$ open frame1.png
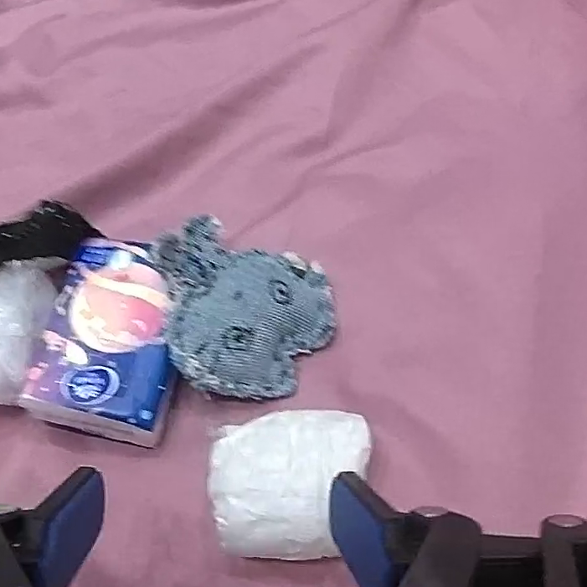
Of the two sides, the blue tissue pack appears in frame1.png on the left.
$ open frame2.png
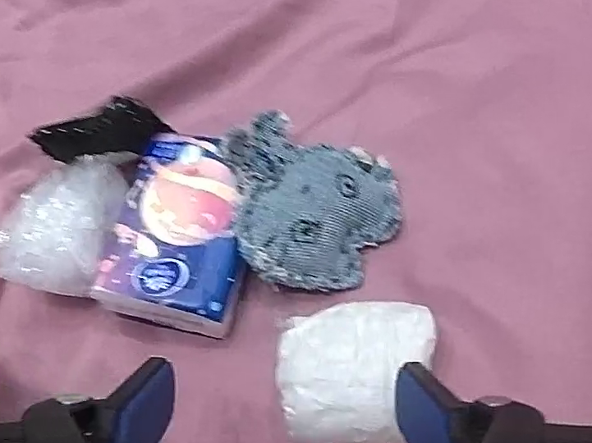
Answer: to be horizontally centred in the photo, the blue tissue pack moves right.
